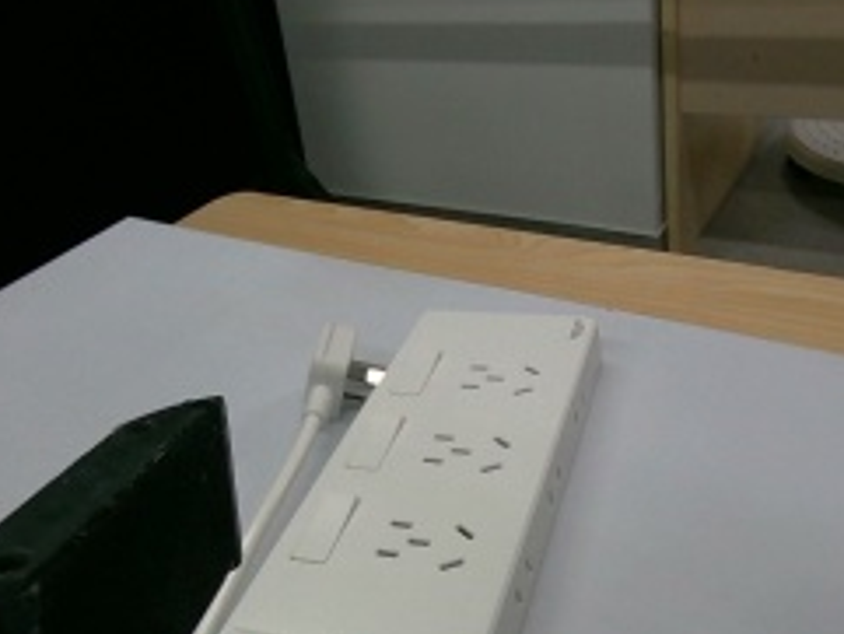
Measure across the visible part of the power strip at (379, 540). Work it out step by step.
Real span: about 8.8 cm
Edge pixels: (296, 514), (530, 587)
Span in the image = sqrt((530 - 296)^2 + (587 - 514)^2) = 245 px
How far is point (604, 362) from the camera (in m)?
0.359
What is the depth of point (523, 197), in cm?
161.4
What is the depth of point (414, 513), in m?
0.266
